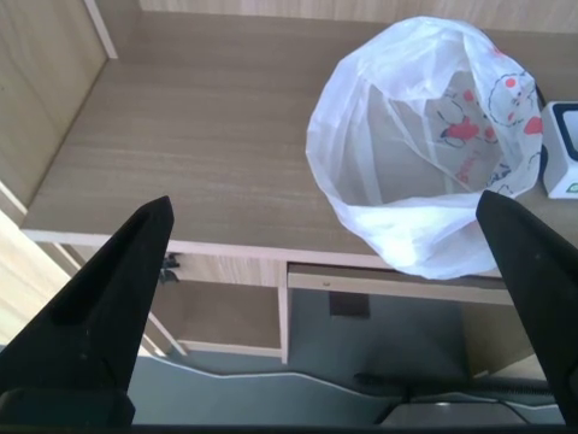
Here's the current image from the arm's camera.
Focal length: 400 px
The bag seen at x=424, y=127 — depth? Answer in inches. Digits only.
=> 21.8
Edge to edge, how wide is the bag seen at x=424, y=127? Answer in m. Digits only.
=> 0.258
